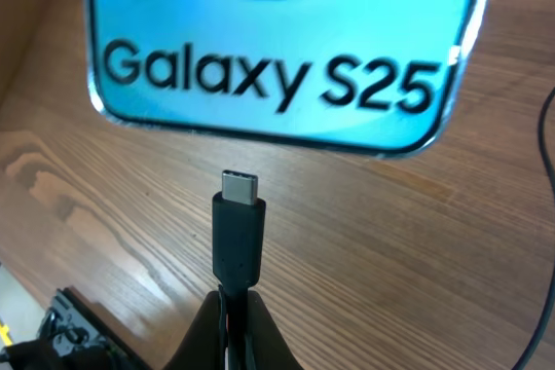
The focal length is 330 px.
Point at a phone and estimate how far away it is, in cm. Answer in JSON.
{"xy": [313, 73], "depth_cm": 5.9}
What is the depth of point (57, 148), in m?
0.610
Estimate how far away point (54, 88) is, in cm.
64.7
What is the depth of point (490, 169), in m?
0.322
